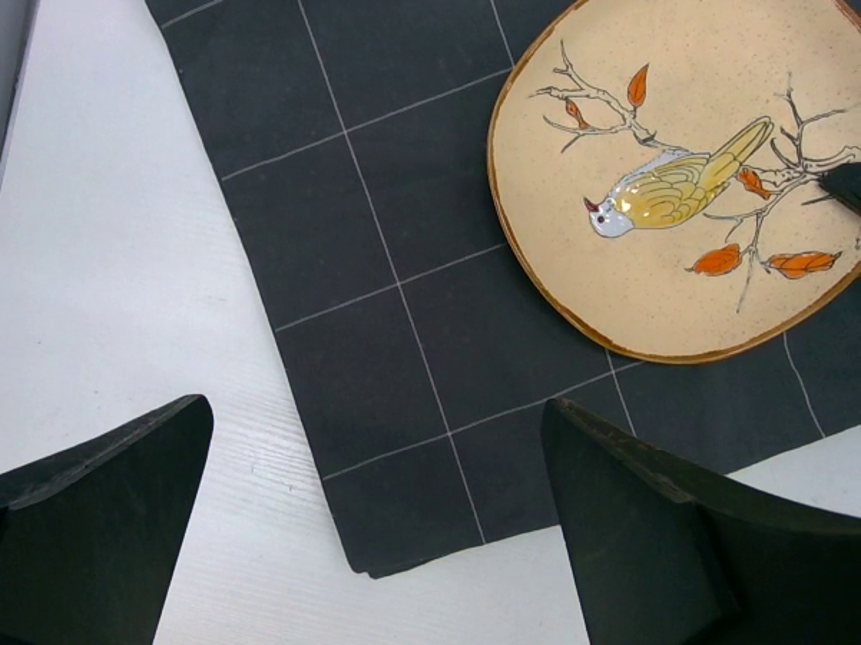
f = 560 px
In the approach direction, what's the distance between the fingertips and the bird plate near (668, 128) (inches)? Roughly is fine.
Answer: ~8 inches
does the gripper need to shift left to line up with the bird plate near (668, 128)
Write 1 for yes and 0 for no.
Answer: 0
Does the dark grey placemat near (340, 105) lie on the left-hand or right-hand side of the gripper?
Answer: left
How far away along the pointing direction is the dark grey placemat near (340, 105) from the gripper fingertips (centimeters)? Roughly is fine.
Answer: ~21 centimeters
